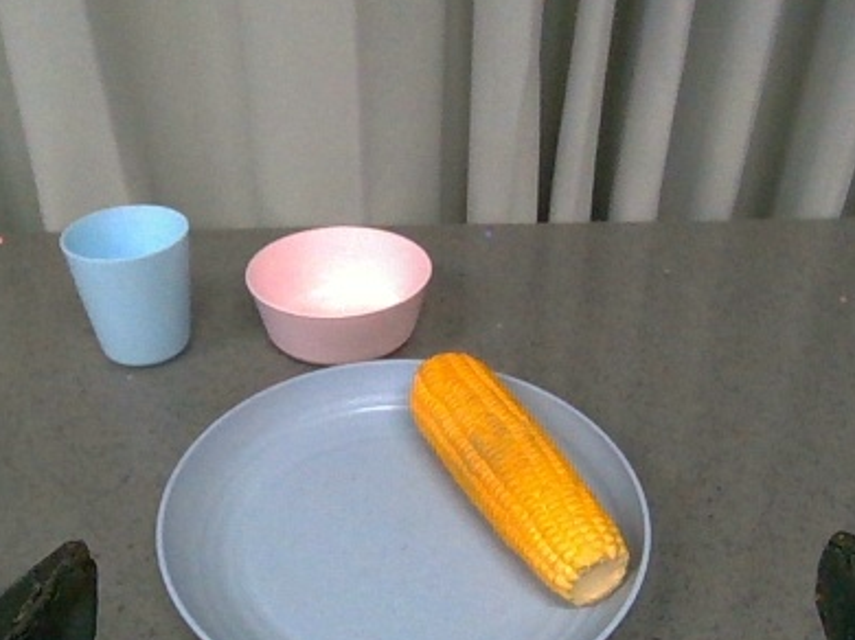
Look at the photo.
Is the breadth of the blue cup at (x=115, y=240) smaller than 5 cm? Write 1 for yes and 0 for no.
0
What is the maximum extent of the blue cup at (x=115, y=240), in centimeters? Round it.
10 cm
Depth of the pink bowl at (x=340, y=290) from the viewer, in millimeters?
612 mm
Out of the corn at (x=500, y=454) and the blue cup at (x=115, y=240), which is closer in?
The corn
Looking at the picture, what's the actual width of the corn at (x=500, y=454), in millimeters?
47 mm
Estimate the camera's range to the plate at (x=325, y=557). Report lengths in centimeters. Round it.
41 cm
